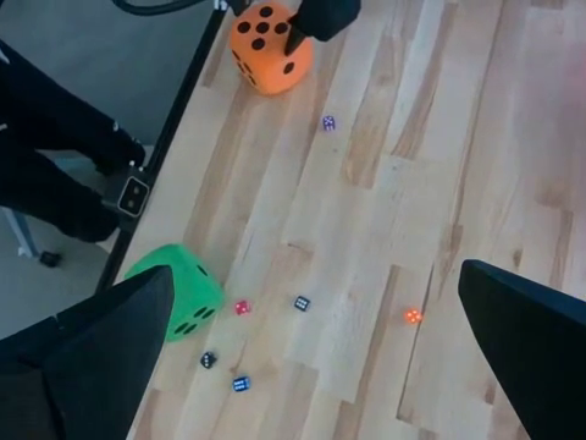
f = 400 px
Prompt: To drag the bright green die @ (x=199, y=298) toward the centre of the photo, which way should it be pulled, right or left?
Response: right

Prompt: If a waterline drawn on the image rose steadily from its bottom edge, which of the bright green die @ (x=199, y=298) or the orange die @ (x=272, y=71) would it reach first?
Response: the bright green die

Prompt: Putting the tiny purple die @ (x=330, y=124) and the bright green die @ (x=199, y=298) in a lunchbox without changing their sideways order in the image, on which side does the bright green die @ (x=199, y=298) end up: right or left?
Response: left

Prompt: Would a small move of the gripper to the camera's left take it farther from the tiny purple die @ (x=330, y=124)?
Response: yes

